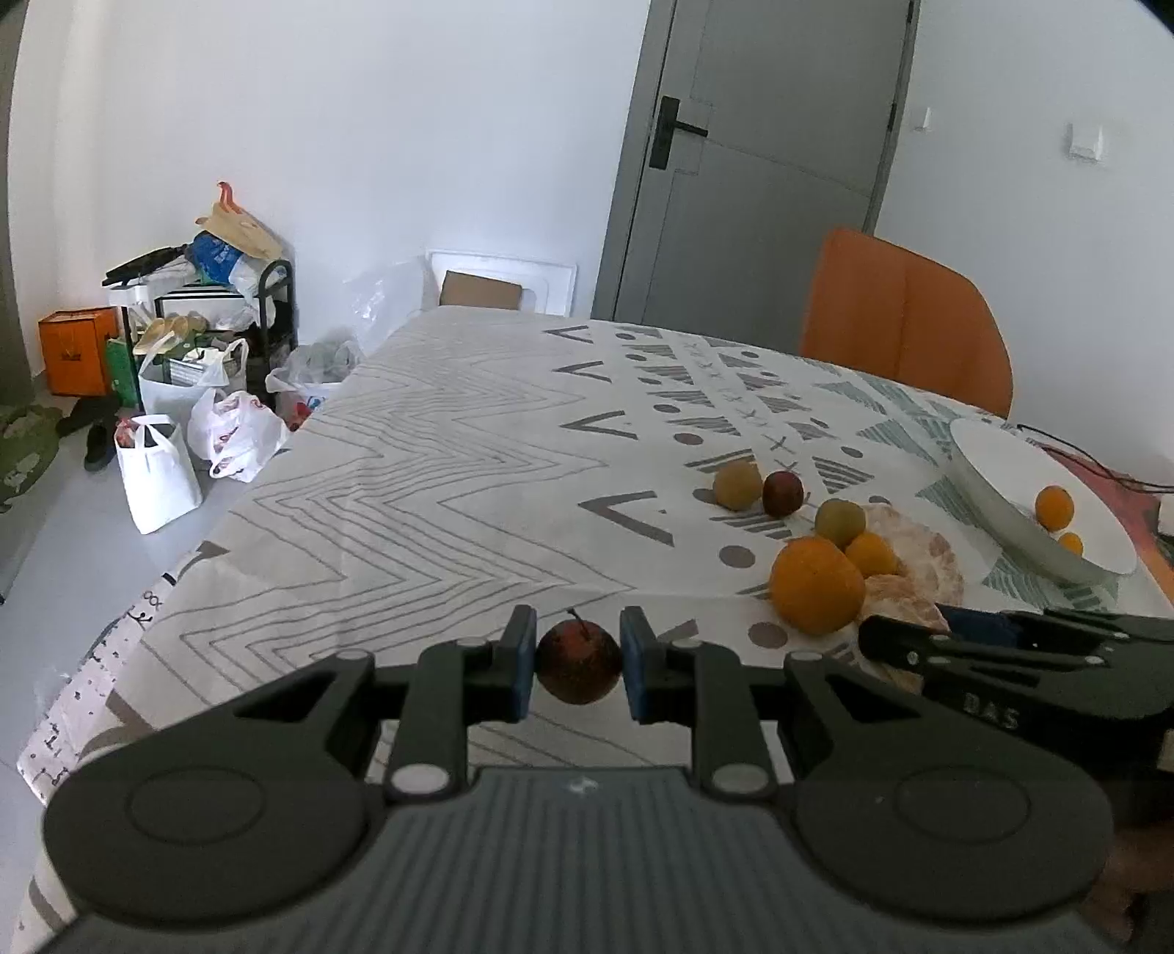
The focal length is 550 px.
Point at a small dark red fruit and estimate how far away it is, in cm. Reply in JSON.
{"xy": [579, 663], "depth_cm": 12.6}
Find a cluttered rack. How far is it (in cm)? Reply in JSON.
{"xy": [263, 308], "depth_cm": 142.3}
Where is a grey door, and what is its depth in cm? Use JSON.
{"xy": [756, 154], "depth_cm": 142.3}
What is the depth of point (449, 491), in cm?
25.5
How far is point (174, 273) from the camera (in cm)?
131.0
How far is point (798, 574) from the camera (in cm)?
21.1
